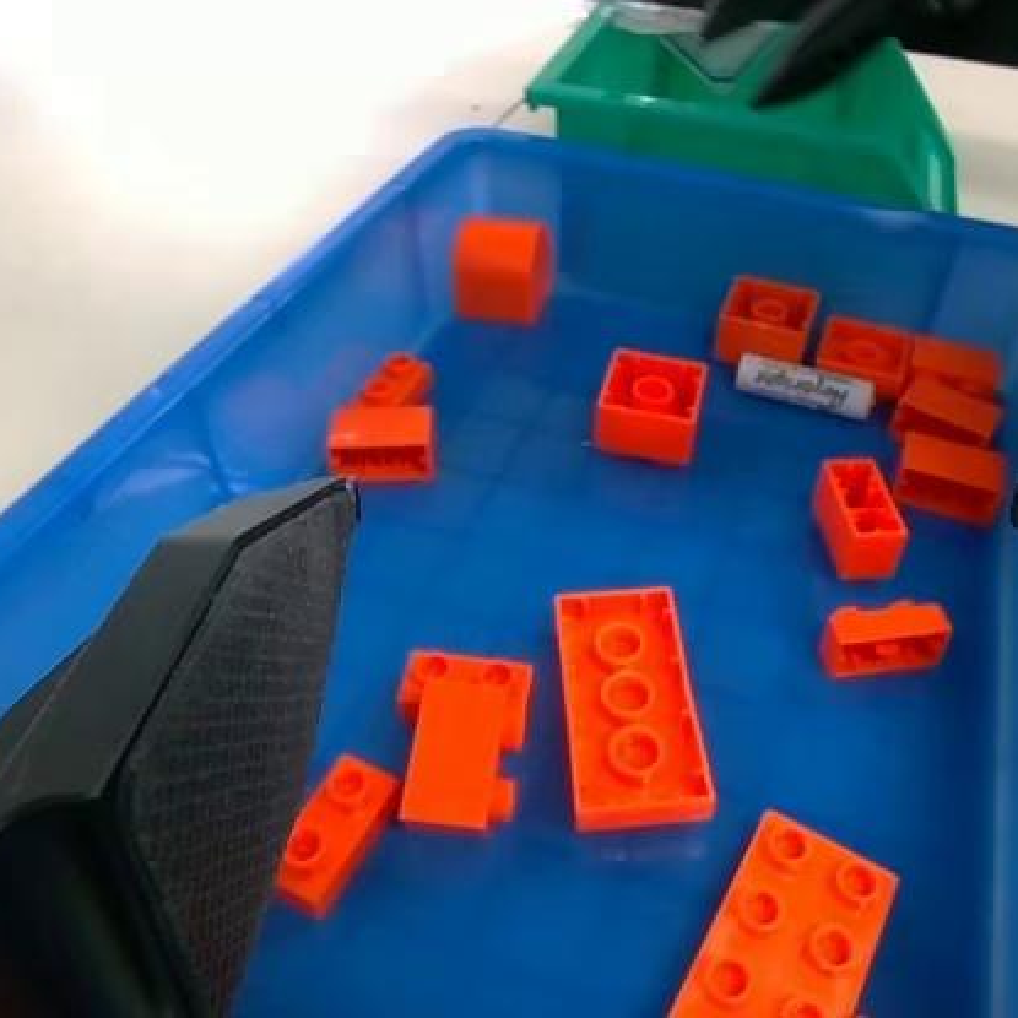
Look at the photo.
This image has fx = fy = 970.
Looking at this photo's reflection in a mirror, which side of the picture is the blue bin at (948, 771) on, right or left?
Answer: Left.
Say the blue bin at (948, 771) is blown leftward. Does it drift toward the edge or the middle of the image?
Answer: The middle.
